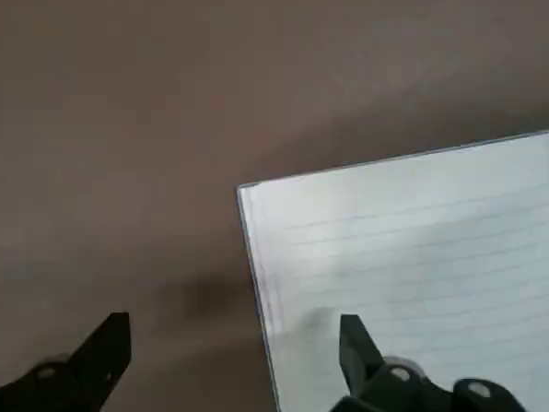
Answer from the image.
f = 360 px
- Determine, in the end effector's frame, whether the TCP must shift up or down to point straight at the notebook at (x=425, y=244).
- Up
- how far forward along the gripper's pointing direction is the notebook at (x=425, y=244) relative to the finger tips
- About 0.6 inches
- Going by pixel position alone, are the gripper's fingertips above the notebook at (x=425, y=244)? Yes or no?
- No
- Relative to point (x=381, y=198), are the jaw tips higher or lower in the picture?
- Lower
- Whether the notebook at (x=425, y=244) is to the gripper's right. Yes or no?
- Yes
